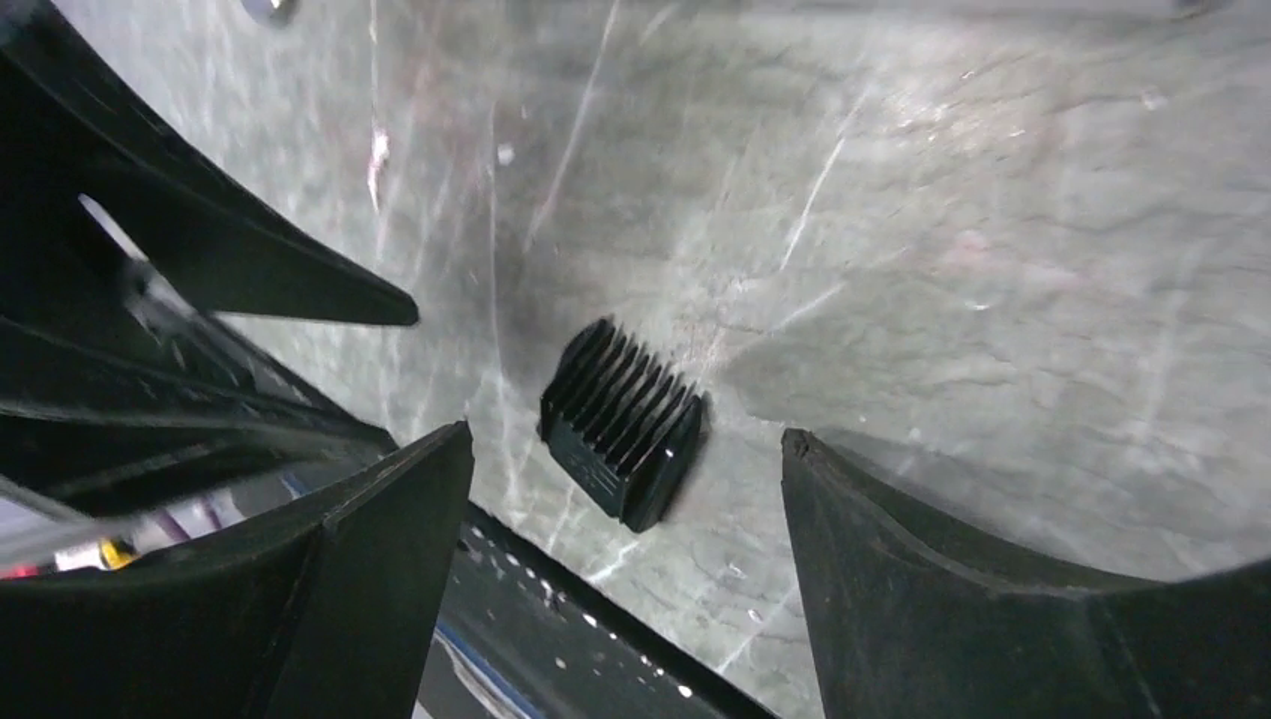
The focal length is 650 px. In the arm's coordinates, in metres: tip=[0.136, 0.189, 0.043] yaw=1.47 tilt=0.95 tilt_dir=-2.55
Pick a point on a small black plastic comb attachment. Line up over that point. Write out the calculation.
Small black plastic comb attachment: pixel (619, 423)
Spot straight below the gripper: (708, 409)
Gap right in the picture ≈ -0.025 m
Gap up in the picture ≈ -0.008 m
Picture right, in the arm's axes = (cos(yaw), sin(yaw)) = (cos(1.47), sin(1.47)) = (0.101, 0.995)
Picture up, in the arm's axes = (-sin(yaw), cos(yaw)) = (-0.995, 0.101)
Move = gap right × picture right + gap up × picture up = -0.025 × (0.101, 0.995) + (-0.008) × (-0.995, 0.101) = (0.005, -0.026) m
Goal = tip + move = (0.136, 0.189) + (0.005, -0.026) = (0.141, 0.163) m
Distance to move = √(0.005² + (-0.026)²) = 0.026 m
Lined up before moving (within 0.02 m)? 0.026 ≥ 0.02, so no
